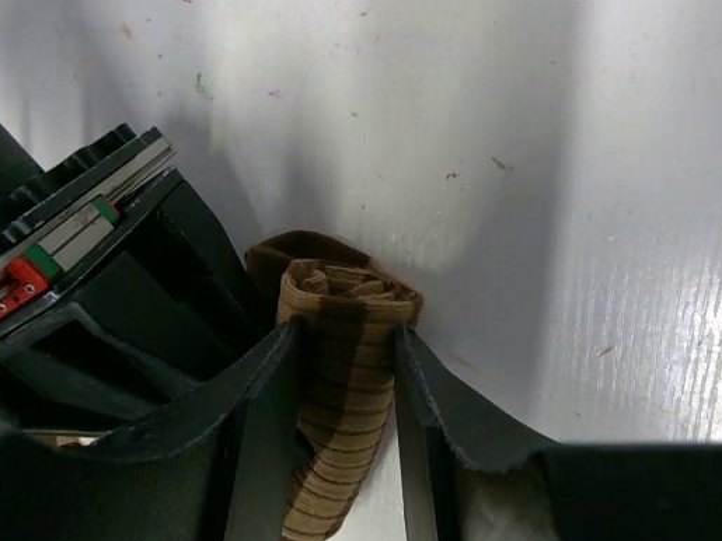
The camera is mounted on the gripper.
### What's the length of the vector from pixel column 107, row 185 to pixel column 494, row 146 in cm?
10.2

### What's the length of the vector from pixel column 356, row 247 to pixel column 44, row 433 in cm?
10.2

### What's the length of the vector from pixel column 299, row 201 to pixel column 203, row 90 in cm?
5.3

